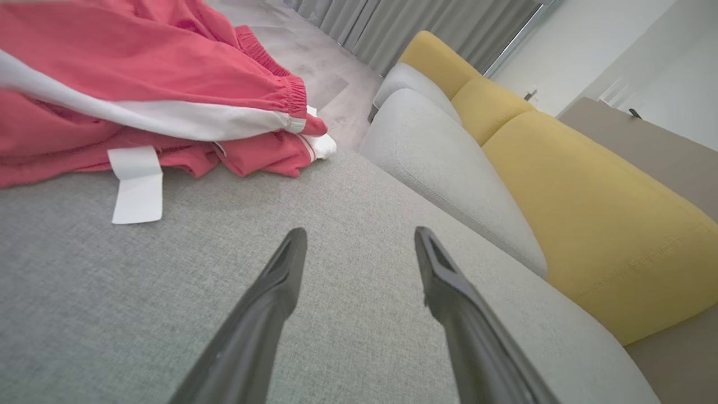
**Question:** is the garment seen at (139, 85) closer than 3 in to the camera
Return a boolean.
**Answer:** false

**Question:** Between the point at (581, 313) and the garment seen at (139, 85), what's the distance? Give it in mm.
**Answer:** 697 mm

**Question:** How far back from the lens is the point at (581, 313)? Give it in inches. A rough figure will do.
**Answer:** 20 in

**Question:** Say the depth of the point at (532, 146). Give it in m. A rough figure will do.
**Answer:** 1.21 m

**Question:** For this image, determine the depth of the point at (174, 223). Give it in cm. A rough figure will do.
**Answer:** 17 cm

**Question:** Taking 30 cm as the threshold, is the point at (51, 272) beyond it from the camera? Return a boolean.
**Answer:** false

